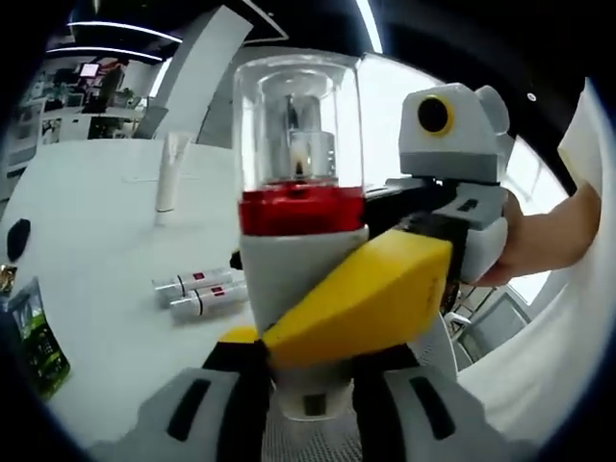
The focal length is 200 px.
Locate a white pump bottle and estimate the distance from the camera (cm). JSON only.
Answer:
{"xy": [298, 260], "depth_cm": 5.2}

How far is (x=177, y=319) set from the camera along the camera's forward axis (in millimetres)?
203

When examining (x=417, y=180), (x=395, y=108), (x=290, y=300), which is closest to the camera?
(x=290, y=300)

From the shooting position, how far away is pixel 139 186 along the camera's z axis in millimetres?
396

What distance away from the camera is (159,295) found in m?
0.199

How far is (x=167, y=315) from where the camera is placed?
0.199m

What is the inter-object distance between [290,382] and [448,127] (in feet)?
0.515

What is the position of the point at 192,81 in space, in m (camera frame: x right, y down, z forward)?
(-1.556, -1.975, 1.776)

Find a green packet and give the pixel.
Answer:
(38, 333)

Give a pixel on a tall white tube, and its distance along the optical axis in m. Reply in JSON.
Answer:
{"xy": [168, 173], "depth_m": 0.290}

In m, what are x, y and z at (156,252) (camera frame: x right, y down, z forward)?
(-0.263, 0.036, 0.271)

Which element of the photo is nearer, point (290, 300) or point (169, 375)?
point (290, 300)

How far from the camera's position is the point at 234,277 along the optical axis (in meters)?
0.326

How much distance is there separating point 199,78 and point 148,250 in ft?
9.405

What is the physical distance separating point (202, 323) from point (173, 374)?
8.7cm

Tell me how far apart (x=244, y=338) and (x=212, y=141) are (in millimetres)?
3589

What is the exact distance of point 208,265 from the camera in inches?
12.53

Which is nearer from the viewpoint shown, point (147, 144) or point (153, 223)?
point (153, 223)

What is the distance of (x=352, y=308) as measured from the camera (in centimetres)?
3.9

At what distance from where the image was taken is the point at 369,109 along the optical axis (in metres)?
2.169

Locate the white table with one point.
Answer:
[96, 250]
